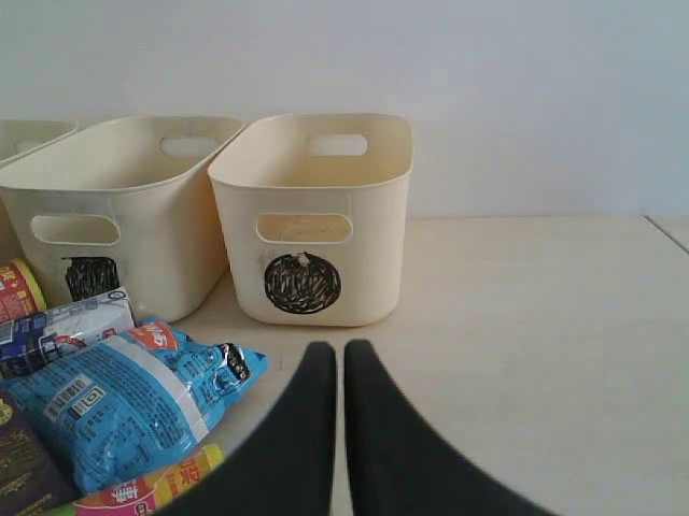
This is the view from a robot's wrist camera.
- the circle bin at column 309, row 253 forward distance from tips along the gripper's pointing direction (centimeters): 31.0
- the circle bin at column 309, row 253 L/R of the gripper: left
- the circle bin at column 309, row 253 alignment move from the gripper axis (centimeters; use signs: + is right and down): -2.4, 9.7
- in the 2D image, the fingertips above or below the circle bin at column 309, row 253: below
